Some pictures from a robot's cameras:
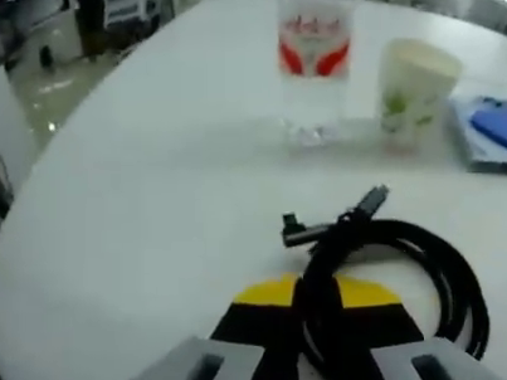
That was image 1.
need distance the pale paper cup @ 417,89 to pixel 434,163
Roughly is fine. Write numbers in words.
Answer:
seven centimetres
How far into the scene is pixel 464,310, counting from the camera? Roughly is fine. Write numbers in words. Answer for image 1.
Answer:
ten centimetres
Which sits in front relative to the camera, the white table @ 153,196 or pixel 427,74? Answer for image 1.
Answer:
pixel 427,74
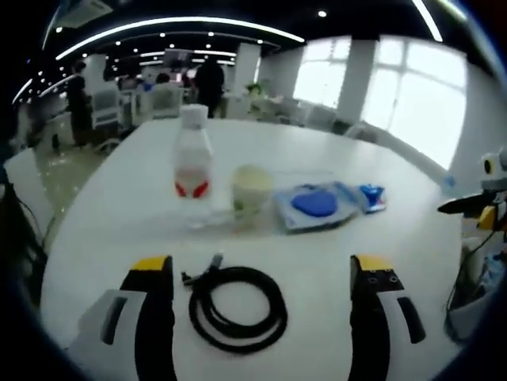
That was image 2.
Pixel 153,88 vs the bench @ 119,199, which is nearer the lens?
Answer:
the bench @ 119,199
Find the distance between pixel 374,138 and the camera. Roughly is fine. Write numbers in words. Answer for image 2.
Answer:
two hundred sixteen centimetres
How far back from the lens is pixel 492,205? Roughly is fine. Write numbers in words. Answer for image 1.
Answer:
fifteen centimetres
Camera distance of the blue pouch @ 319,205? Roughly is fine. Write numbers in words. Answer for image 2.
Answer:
thirty-three centimetres
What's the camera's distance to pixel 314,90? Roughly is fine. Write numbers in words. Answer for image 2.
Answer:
three hundred thirty-nine centimetres
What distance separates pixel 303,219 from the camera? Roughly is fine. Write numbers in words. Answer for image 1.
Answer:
seventeen centimetres
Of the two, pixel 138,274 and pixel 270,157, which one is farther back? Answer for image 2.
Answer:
pixel 270,157
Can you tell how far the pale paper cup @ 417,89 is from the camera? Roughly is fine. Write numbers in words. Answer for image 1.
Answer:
fifteen centimetres
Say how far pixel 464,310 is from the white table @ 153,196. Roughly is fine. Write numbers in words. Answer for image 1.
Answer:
twenty-two centimetres
